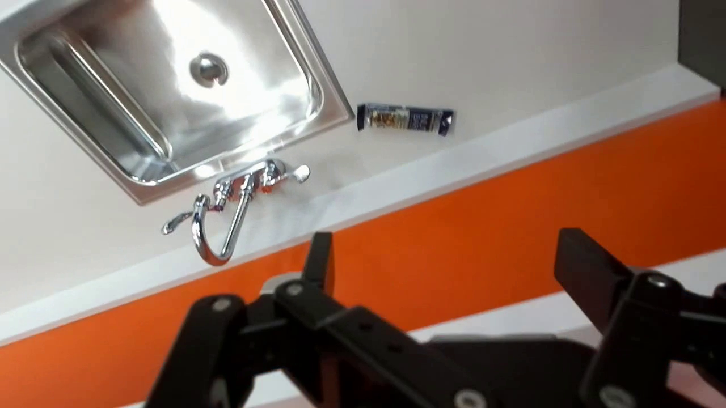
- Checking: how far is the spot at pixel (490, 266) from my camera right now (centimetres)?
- Roughly 60.7 centimetres from the viewpoint.
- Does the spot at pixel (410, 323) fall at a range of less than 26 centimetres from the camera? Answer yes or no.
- no
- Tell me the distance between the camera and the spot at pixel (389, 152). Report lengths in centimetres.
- The camera is 79.4 centimetres from the spot at pixel (389, 152).
